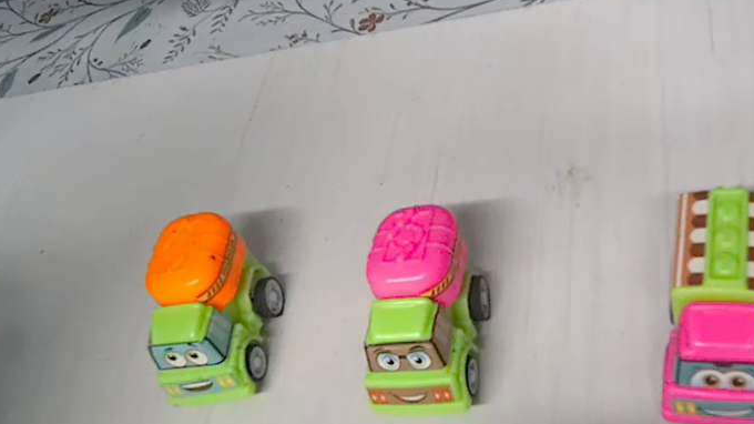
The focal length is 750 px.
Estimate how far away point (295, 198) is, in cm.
27.8
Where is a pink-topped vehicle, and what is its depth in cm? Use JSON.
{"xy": [729, 366], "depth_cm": 17.0}
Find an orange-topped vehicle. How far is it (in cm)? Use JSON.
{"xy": [218, 296], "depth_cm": 22.4}
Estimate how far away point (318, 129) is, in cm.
29.6
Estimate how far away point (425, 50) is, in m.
0.304
